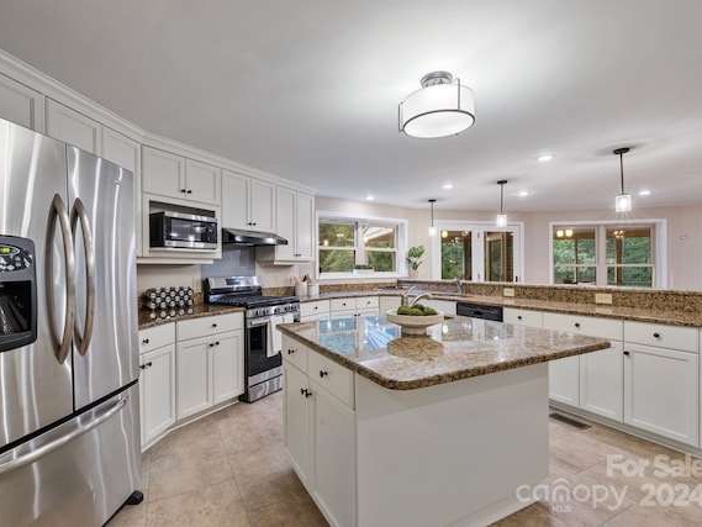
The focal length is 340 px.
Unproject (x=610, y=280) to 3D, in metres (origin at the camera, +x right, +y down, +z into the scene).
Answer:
(5.03, 0.34, 6.80)

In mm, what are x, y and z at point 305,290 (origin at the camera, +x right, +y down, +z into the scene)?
(-632, 369, 4601)

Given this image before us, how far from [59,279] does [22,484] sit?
2.55ft

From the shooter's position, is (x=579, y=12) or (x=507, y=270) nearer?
(x=579, y=12)

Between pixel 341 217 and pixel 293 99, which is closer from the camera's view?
pixel 293 99

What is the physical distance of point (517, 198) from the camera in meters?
5.57

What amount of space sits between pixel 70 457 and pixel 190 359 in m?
1.32

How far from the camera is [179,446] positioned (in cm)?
244

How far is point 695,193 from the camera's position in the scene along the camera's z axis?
17.1 ft

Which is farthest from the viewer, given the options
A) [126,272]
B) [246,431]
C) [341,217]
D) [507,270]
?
[507,270]

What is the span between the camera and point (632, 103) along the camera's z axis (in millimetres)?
2322

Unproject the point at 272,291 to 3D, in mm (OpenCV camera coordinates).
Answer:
(-1025, 364, 4329)

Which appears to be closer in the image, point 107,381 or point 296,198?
point 107,381

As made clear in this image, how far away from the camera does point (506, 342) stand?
1.71 metres

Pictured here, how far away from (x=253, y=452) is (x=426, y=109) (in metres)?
2.43

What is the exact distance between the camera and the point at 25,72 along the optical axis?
176 centimetres

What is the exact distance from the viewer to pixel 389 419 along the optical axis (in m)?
1.38

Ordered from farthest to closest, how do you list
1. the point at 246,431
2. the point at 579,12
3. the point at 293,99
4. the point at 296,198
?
1. the point at 296,198
2. the point at 246,431
3. the point at 293,99
4. the point at 579,12

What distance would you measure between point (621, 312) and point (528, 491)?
1.75 meters

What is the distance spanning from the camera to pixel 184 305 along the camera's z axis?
3.27m

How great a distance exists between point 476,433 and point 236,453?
5.48ft

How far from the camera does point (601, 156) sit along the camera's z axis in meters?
3.46

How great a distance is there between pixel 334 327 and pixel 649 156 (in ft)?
11.9
